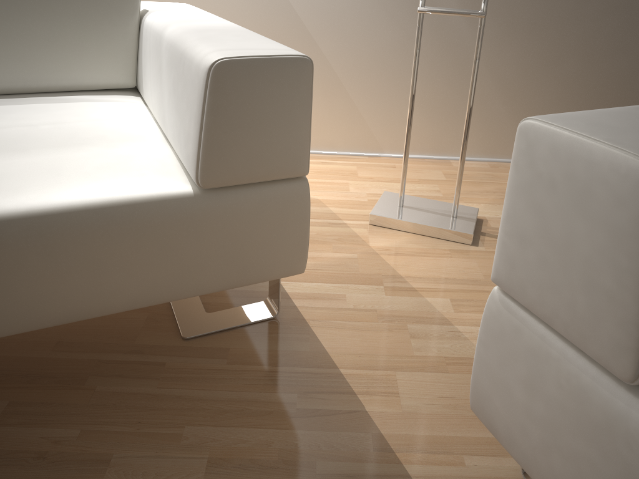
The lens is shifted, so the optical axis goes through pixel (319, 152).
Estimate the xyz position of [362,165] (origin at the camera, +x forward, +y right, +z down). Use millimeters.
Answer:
(2013, 157, 50)

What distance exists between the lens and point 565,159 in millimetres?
505

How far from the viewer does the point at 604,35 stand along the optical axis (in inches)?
77.2

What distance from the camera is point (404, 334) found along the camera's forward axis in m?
1.11

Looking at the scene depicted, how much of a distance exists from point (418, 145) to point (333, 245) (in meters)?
0.79

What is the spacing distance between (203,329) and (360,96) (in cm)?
117

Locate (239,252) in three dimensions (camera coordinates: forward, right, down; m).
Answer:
(0.89, -0.13, 0.16)

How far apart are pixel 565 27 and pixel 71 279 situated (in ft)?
5.95

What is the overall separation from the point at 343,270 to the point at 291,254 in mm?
426

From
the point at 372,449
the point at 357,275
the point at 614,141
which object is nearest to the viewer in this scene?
the point at 614,141

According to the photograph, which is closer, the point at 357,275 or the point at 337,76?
the point at 357,275

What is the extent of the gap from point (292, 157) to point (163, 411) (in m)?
0.47

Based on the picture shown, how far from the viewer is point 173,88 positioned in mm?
944

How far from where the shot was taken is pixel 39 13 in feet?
3.95

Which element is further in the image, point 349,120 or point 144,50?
point 349,120

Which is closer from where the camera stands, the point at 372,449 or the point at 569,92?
the point at 372,449

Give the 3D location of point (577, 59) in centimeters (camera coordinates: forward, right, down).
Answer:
(199, 94, -34)

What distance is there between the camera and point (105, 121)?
1062 millimetres

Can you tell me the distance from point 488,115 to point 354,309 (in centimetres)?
115

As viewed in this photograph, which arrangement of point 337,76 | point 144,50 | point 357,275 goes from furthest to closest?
point 337,76, point 357,275, point 144,50

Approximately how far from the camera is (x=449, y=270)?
1.35 m

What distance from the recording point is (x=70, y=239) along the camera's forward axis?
0.76m

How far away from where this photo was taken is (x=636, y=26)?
1949 millimetres
